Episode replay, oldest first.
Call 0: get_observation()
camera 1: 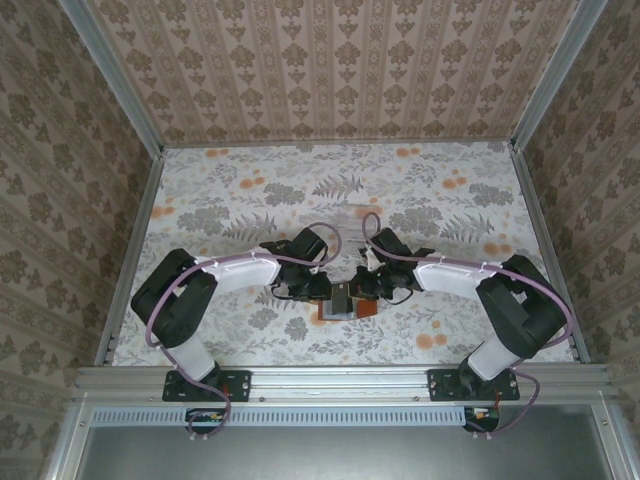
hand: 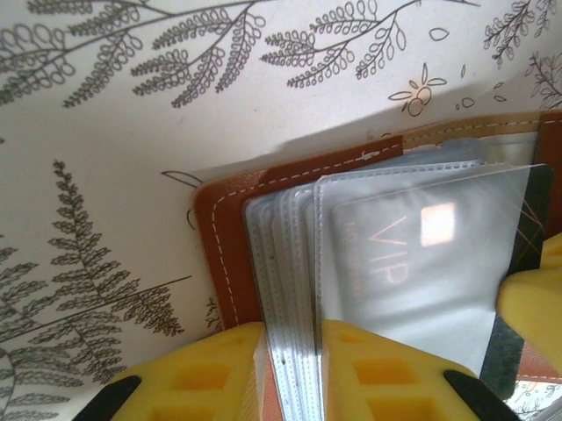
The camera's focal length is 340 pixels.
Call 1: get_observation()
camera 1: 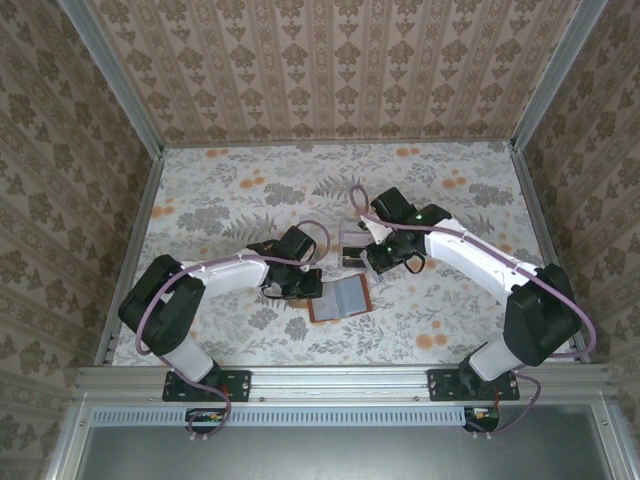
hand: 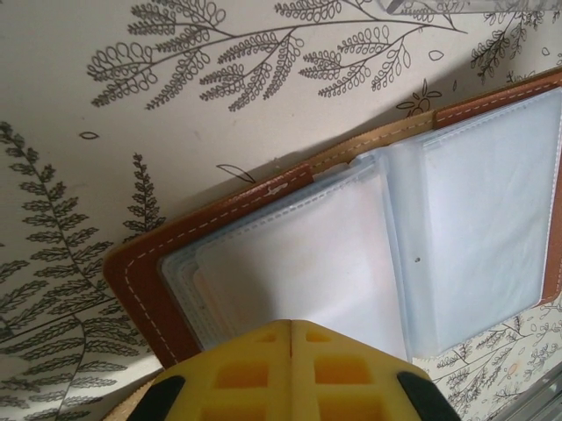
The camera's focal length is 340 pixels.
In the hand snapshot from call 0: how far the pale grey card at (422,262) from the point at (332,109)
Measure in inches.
around 2.0 inches

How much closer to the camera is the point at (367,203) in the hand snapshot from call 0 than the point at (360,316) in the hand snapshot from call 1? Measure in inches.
1.0 inches

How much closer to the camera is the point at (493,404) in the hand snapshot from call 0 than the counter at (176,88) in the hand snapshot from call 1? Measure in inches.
0.9 inches

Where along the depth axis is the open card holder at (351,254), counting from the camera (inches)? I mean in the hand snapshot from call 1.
around 4.0 inches

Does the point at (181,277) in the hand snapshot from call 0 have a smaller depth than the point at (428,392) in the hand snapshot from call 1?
no

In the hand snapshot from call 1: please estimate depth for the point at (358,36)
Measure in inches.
around 3.7 inches

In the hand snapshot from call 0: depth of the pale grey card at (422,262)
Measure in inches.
around 3.8 inches

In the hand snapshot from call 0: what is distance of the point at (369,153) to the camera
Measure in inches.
around 3.5 inches

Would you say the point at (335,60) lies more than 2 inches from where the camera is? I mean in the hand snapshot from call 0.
yes

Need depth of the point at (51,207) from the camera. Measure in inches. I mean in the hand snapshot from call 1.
around 2.8 inches

